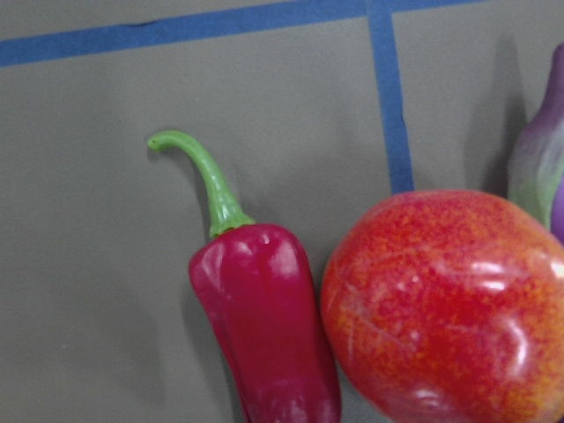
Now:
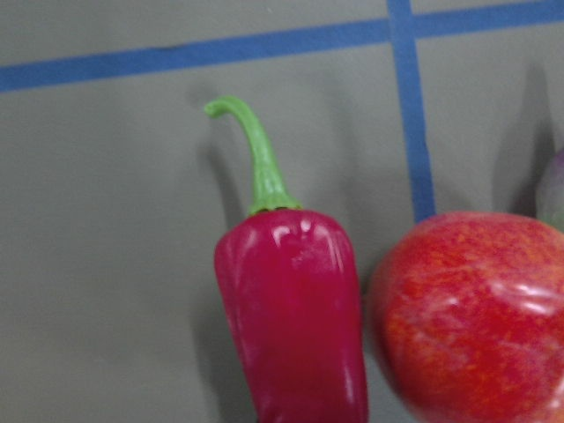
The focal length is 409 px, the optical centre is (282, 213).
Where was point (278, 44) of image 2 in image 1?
[251, 19]
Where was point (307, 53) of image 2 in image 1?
[281, 28]
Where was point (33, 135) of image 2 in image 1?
[3, 116]
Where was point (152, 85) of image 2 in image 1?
[124, 62]
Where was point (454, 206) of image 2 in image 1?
[430, 180]
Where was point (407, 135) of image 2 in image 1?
[383, 110]
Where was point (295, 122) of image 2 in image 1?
[271, 99]
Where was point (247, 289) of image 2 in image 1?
moved
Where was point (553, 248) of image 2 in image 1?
moved
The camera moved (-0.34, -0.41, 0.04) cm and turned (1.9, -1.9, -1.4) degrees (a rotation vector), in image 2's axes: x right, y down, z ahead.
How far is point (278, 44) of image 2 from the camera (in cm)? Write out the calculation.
Match in image 1: (251, 19)
Lens distortion: small
Without the rotation = (251, 19) rotated by (-1.9, 1.9, 1.4) degrees = (269, 35)
Disparity in x = 269 − 278 = -9 px, too small to triangulate
Depth by eye ≈ 16.9 cm
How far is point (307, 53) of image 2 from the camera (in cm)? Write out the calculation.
Match in image 1: (281, 28)
Lens distortion: small
Without the rotation = (281, 28) rotated by (-1.9, 1.9, 1.4) degrees = (299, 44)
Disparity in y = 44 − 53 = -9 px, too small to triangulate
Depth by eye ≈ 17.0 cm
